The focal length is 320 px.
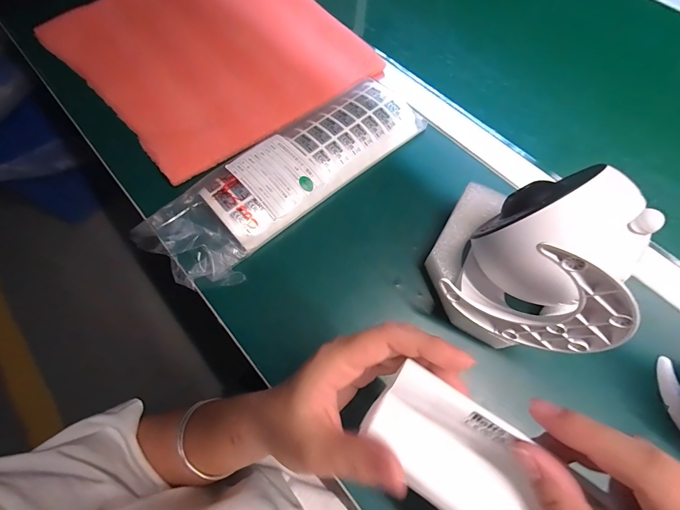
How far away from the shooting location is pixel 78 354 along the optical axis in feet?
5.153

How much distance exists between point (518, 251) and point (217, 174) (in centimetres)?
31.7

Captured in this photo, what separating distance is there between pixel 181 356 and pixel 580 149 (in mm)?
1941

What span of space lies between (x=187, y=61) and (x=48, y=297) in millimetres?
1458

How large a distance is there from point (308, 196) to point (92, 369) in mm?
1868

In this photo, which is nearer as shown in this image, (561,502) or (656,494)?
(656,494)

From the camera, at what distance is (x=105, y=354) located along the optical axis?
163.6cm

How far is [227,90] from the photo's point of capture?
0.498 metres

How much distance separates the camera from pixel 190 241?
0.332 metres

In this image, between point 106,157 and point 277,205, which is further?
point 106,157

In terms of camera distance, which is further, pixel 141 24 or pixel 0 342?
pixel 0 342

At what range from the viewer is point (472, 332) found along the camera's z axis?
312mm

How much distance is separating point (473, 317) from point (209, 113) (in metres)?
0.454

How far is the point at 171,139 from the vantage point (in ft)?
1.446

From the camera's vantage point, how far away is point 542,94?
0.442m

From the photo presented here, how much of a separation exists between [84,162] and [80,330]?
931 mm

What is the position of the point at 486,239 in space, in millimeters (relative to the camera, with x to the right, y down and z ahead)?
(115, -12, 252)

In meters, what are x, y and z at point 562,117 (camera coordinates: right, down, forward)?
(0.288, -0.178, 0.416)

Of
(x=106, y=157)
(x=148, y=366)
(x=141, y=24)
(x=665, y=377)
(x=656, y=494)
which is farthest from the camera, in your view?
(x=148, y=366)

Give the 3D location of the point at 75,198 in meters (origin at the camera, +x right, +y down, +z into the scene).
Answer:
(-0.940, -0.200, 1.145)

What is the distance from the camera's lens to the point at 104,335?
5.284ft

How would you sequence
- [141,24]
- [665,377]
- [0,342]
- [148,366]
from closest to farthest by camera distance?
1. [665,377]
2. [141,24]
3. [0,342]
4. [148,366]

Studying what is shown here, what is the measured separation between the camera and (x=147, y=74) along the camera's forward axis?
46.7cm
